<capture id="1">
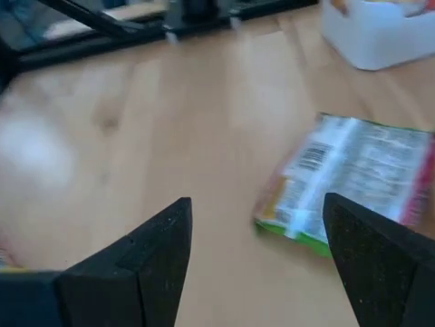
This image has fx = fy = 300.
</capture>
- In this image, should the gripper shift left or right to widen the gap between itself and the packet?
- Left
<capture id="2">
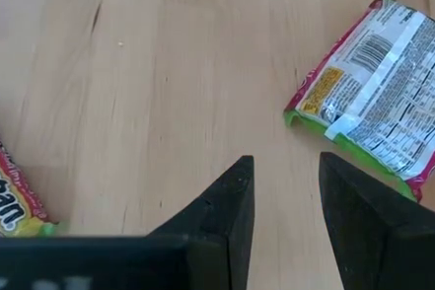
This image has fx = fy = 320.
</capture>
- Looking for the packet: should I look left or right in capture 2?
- Right
